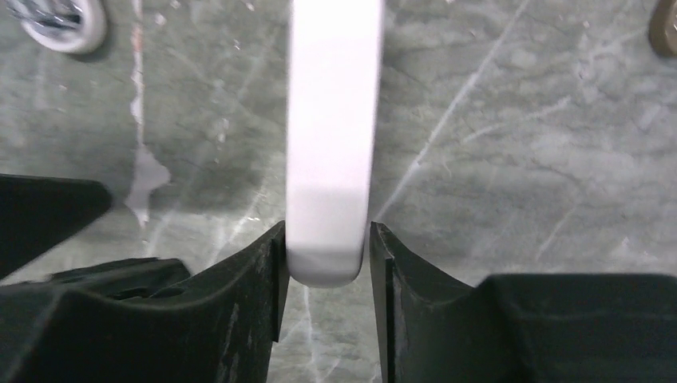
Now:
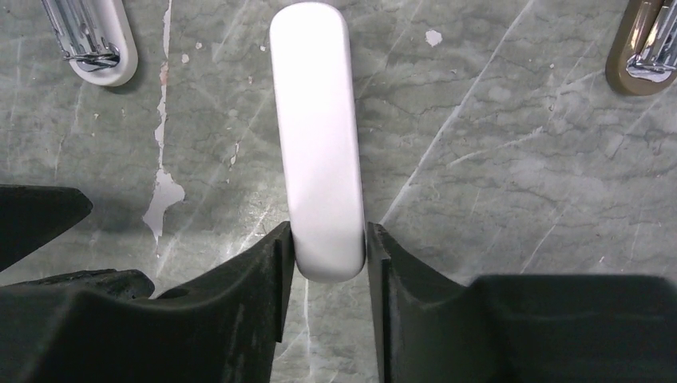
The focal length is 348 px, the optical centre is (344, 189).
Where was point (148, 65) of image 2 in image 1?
[118, 28]
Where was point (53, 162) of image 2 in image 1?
[18, 141]
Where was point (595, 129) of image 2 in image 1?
[629, 99]
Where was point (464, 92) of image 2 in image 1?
[482, 56]
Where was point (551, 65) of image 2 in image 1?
[585, 24]
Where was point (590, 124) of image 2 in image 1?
[624, 93]
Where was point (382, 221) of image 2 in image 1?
[387, 203]
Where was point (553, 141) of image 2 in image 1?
[581, 113]
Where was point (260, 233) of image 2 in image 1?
[255, 217]
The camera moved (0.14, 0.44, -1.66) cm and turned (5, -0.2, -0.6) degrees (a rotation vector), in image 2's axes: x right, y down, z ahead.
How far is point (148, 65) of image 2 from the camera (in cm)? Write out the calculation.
In image 1: (118, 28)
Lens distortion: small
Corrected for the turn = (118, 28) rotated by (-5, 0.2, 0.6) degrees = (129, 62)
Parallax in x = 129 - 148 = -19 px
Pixels from centre = 129 - 344 = -215 px
Depth = (focal length * move right - pixels from centre * move ahead) / parallax = (348 * 0.14 - (-215) * (-1.66)) / (-19) = (48.72 - 356.9) / (-19) = -308.18 / (-19) = 16.2 cm
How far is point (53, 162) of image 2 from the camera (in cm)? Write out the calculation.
In image 1: (18, 141)
Lens distortion: small
Corrected for the turn = (18, 141) rotated by (-5, 0.2, 0.6) degrees = (23, 168)
Parallax in x = 23 - 53 = -30 px
Pixels from centre = 23 - 344 = -321 px
Depth = (focal length * move right - pixels from centre * move ahead) / parallax = (348 * 0.14 - (-321) * (-1.66)) / (-30) = (48.72 - 532.86) / (-30) = -484.14 / (-30) = 16.1 cm
